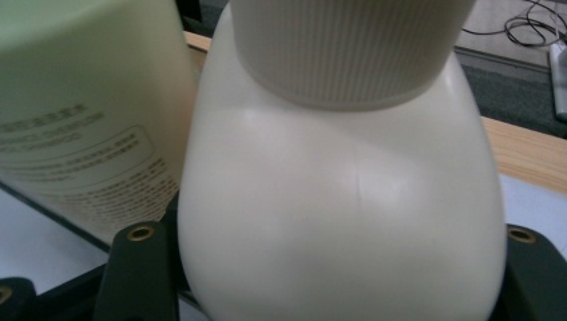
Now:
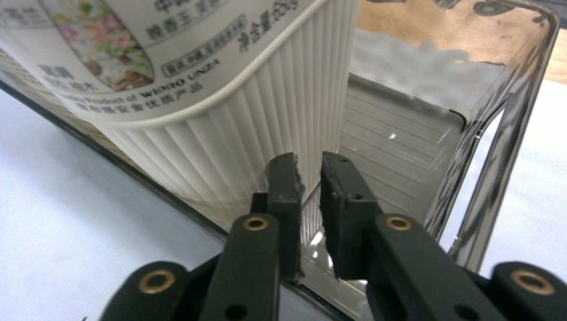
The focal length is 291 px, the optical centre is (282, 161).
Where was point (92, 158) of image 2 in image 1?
[99, 249]
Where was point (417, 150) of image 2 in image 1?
hidden
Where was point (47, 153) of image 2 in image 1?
[50, 246]
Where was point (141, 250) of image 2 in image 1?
out of view
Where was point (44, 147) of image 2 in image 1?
[47, 240]
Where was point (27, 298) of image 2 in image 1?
out of view
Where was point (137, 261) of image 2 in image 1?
out of view
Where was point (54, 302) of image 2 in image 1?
out of view
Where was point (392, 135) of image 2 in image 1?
hidden
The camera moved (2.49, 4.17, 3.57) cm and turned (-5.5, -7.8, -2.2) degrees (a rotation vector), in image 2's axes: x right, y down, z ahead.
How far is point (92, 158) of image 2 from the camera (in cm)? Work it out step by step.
In image 1: (99, 249)
Lens distortion: small
Corrected for the turn = (99, 249) rotated by (5.5, 7.8, 2.2) degrees = (151, 209)
Disparity in x = 151 - 92 = 59 px
Pixels from centre = 151 - 282 = -131 px
Depth = (focal length * move right - pixels from centre * move ahead) / disparity = (291 * 2.49 - (-131) * 3.57) / 59 = (724.59 - (-467.67)) / 59 = 1192.26 / 59 = 20.2 cm
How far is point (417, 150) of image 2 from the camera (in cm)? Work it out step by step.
In image 1: hidden, so can't triangulate
Estimated depth: about 18.2 cm
